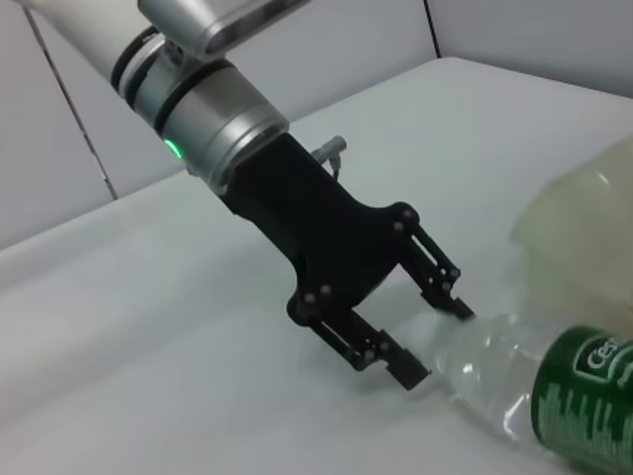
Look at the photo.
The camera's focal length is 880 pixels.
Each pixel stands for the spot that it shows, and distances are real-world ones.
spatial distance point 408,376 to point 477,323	1.9 inches
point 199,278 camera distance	27.6 inches
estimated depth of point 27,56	33.1 inches
